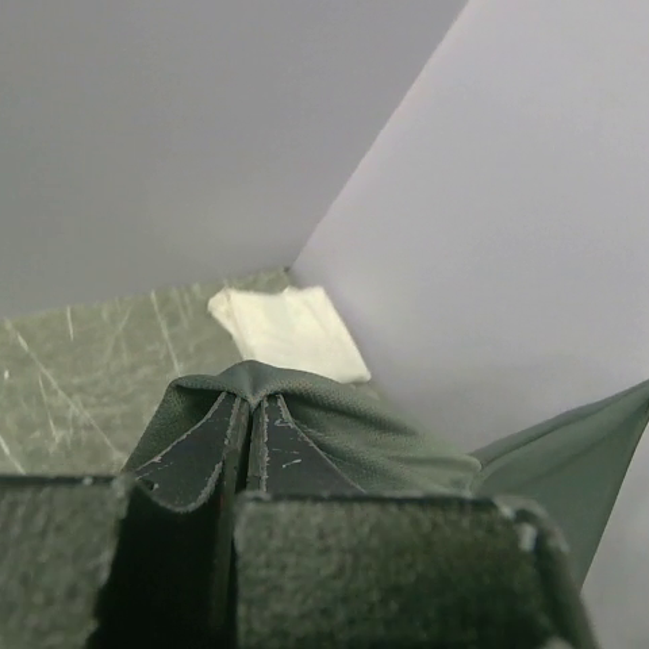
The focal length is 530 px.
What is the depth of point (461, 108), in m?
0.831
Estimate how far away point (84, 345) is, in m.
0.767
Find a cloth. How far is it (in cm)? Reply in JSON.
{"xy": [294, 330], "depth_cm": 97.8}
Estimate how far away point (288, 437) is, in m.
0.100
